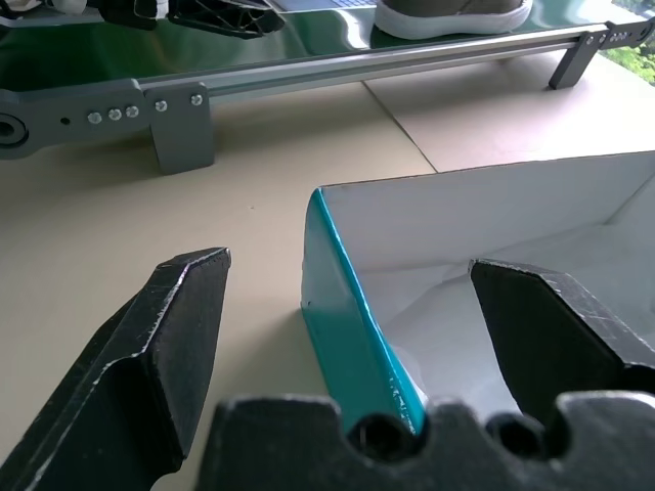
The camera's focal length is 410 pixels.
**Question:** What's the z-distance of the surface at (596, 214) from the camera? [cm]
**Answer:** approx. 28.4 centimetres

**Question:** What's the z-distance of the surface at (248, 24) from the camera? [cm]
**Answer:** approx. 28.7 centimetres

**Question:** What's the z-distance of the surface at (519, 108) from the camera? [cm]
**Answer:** approx. 44.2 centimetres

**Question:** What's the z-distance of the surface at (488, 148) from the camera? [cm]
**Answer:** approx. 38.3 centimetres

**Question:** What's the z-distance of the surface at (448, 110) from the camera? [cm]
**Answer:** approx. 41.9 centimetres

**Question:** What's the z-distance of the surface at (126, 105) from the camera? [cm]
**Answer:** approx. 24.4 centimetres

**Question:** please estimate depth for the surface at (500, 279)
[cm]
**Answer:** approx. 9.0 centimetres

